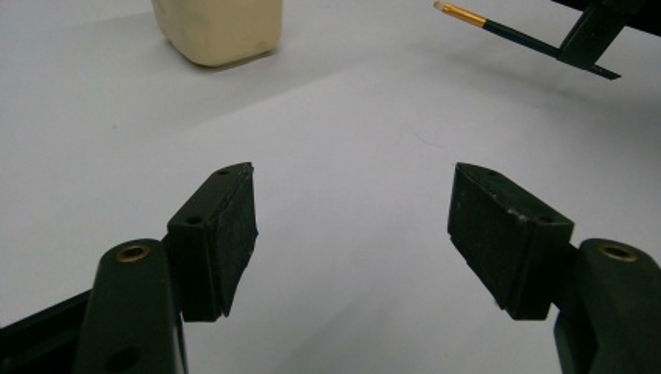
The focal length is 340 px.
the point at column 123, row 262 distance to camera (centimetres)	6.6
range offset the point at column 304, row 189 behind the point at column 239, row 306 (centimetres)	4.8
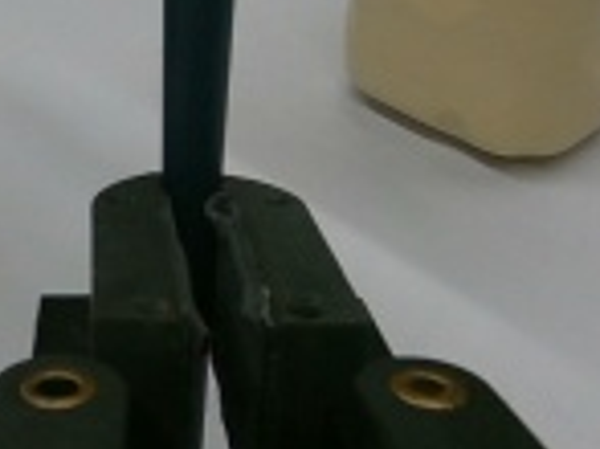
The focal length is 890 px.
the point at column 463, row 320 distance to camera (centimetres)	23.7
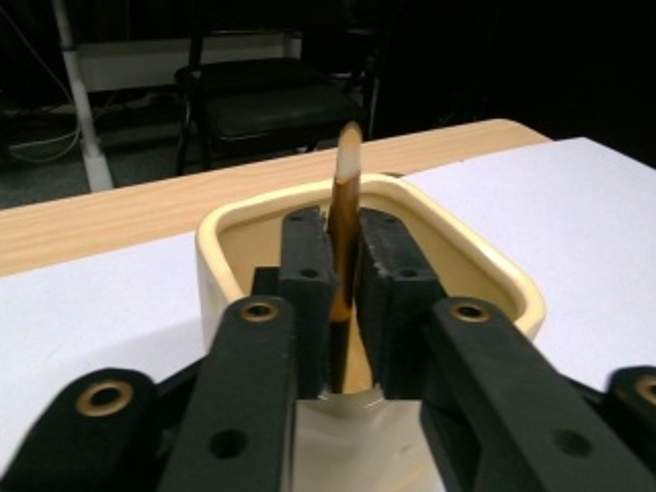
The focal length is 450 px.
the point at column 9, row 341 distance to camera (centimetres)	21.7
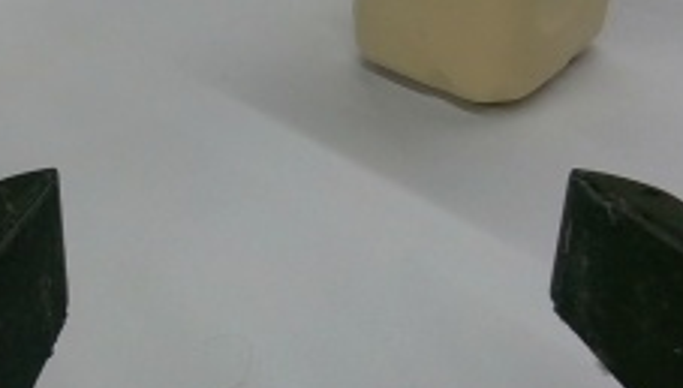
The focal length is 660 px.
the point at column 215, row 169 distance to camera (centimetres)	23.9
